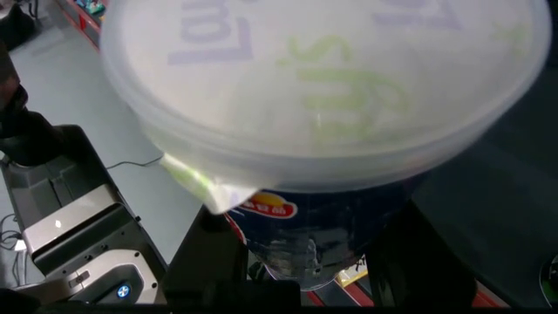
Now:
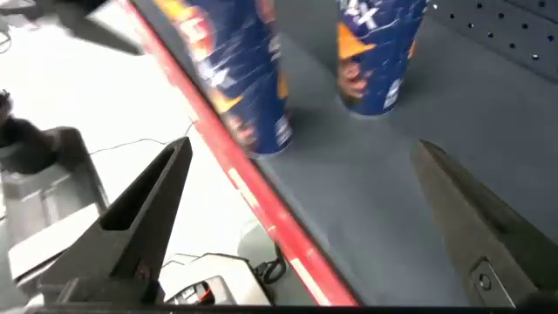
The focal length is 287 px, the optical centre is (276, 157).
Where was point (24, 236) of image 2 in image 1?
[38, 218]
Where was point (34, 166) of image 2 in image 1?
[41, 157]
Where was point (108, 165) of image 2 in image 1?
hidden
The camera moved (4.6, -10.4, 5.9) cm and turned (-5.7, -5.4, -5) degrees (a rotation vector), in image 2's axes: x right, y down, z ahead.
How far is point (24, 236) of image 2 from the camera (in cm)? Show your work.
In image 1: (38, 218)
Lens distortion: small
With the camera's turn undone = (38, 218) rotated by (5.7, 5.4, 5) degrees = (80, 168)
Parallax in y = 168 - 236 = -68 px
Pixels from centre = 168 - 157 = 11 px
Depth = (focal length * move down - pixels from centre * move ahead) / parallax = (287 * (-10.4) - 11 * 5.9) / (-68) = (-2984.8 - 64.9) / (-68) = -3049.7 / (-68) = 44.8 cm
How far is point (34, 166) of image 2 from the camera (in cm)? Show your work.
In image 1: (41, 157)
Lens distortion: small
With the camera's turn undone = (41, 157) rotated by (5.7, 5.4, 5) degrees = (83, 111)
Parallax in y = 111 - 166 = -55 px
Pixels from centre = 111 - 157 = -46 px
Depth = (focal length * move down - pixels from centre * move ahead) / parallax = (287 * (-10.4) - (-46) * 5.9) / (-55) = (-2984.8 - (-271.4)) / (-55) = -2713.4 / (-55) = 49.3 cm
